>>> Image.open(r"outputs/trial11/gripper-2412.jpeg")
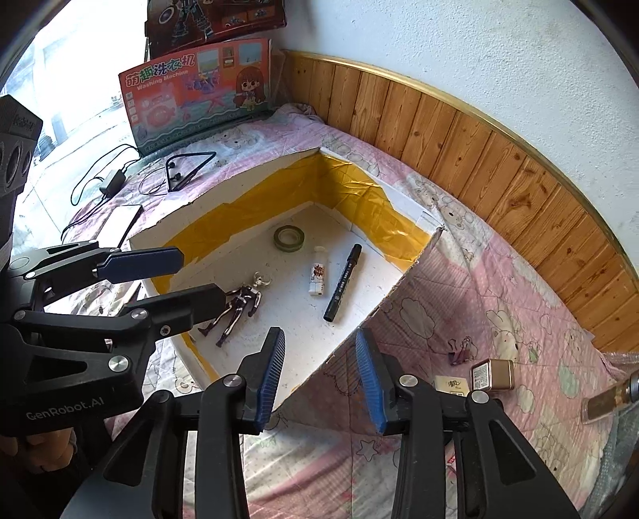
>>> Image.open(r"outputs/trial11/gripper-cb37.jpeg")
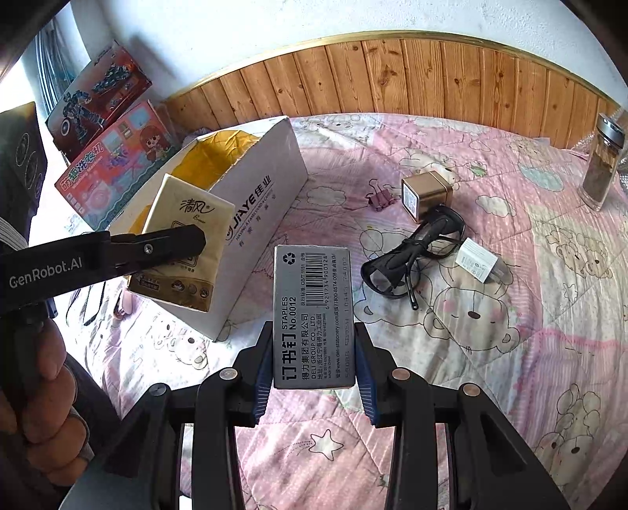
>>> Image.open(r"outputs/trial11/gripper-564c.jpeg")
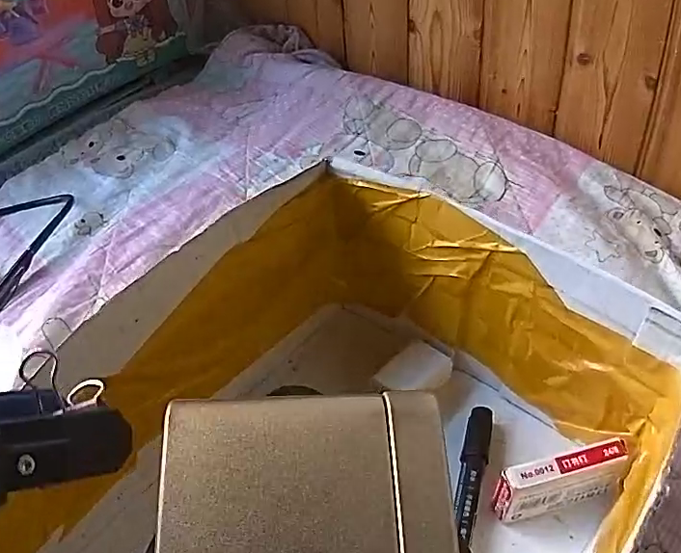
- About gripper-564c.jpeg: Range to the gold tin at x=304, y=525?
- 9.0 centimeters.
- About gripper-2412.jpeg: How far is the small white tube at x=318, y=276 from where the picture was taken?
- 33.8 centimeters.
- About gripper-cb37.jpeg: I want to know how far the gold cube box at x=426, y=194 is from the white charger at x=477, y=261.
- 9.6 centimeters.
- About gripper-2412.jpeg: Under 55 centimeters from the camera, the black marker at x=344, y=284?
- Yes.
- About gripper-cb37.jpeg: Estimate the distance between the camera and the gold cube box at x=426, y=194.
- 24.9 centimeters.
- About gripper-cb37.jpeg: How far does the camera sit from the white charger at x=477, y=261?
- 20.4 centimeters.
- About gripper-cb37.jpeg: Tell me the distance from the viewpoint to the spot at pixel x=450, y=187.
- 24.5 centimeters.
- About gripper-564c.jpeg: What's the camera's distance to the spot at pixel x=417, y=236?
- 31.8 centimeters.
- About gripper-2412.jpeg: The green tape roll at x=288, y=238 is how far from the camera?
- 37.8 centimeters.
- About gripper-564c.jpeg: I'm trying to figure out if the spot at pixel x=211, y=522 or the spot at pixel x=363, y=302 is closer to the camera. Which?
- The spot at pixel x=211, y=522.
